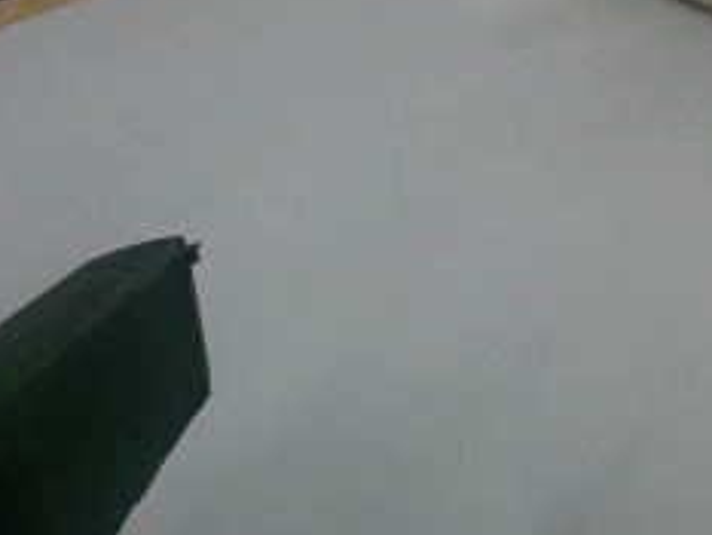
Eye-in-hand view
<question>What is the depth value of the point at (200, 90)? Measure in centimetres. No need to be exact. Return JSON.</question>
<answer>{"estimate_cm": 34}</answer>
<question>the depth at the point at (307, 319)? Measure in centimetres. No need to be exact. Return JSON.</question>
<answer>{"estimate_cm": 24}</answer>
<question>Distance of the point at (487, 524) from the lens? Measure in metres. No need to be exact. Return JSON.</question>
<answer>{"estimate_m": 0.18}</answer>
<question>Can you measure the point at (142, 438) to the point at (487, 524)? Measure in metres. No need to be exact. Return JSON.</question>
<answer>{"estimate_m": 0.13}</answer>
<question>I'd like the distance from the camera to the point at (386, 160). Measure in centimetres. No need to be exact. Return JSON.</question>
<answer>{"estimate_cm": 29}</answer>
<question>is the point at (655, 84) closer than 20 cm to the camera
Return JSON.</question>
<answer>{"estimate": false}</answer>
